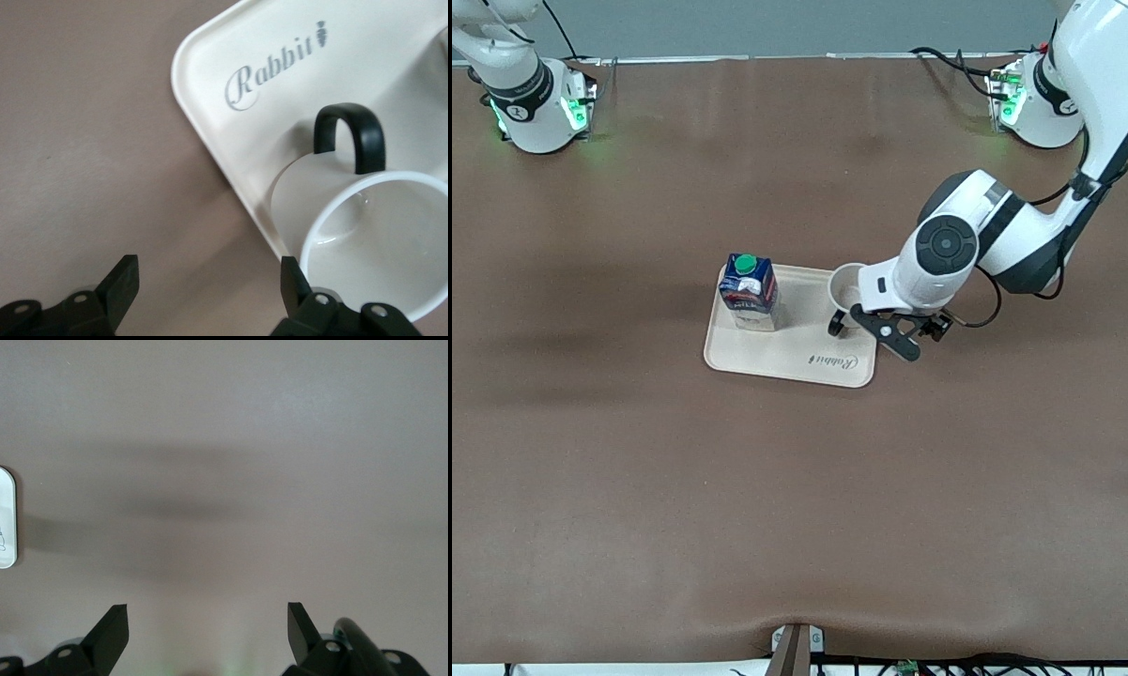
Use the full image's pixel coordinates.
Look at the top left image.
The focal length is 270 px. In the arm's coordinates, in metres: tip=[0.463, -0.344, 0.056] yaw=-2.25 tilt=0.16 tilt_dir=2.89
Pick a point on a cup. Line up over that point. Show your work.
Cup: pixel (364, 240)
Going straight down, the gripper lands at: (208, 227)
Offset right in the image ~ 0.122 m
Offset up in the image ~ -0.007 m
Image right, in the arm's axes = (cos(yaw), sin(yaw)) = (cos(-2.25), sin(-2.25)) = (-0.628, -0.778)
Image up, in the arm's axes = (-sin(yaw), cos(yaw)) = (0.778, -0.628)
Move = offset right * image right + offset up * image up = 0.122 * (-0.628, -0.778) + (-0.007) * (0.778, -0.628) = (-0.082, -0.091) m
Target = tip + move = (0.463, -0.344) + (-0.082, -0.091) = (0.381, -0.435) m
Distance to move = sqrt((-0.082)**2 + (-0.091)**2) = 0.122 m
Lined up to begin with (within 0.02 m)? 0.122 >= 0.02, so no
